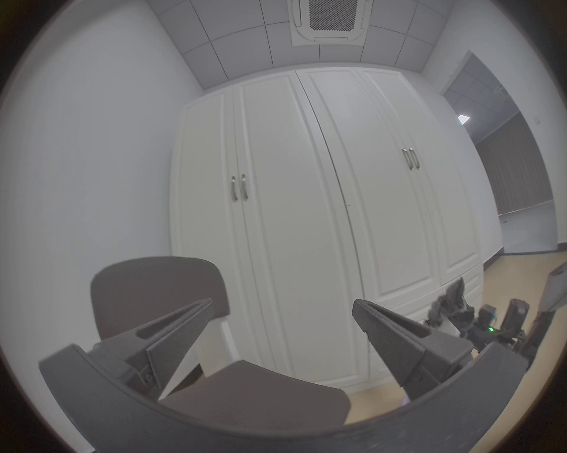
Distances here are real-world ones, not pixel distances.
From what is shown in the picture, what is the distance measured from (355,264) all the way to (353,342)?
0.329 meters

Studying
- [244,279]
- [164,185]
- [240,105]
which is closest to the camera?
[244,279]

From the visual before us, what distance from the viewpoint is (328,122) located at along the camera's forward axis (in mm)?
615

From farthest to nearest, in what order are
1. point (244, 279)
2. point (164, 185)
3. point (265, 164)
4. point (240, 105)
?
point (164, 185), point (240, 105), point (265, 164), point (244, 279)

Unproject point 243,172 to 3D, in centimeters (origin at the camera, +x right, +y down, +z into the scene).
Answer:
(-16.9, -23.3, 62.8)

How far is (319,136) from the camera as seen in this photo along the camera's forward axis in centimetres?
61.0

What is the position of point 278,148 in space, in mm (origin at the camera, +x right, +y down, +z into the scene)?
(-20, -345, 624)

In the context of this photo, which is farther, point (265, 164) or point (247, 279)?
point (265, 164)

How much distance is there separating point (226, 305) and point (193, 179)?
1.922 feet

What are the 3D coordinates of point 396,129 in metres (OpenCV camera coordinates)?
(0.569, -0.492, 0.576)

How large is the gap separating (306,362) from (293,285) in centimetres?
35.2

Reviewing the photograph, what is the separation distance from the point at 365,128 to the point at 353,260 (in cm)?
61.2

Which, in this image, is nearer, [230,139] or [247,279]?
[247,279]

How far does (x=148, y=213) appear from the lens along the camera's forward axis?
2.321ft

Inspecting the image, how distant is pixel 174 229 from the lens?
2.107 ft

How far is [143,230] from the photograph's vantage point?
66.0 centimetres

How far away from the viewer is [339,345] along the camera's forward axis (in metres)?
0.498

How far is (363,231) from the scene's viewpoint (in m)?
0.545

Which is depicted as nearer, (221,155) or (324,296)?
(324,296)

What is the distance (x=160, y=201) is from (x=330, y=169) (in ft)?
3.282

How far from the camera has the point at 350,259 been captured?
1.767 feet

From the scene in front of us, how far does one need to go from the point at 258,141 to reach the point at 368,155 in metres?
0.493

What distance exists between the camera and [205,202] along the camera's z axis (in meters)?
0.635
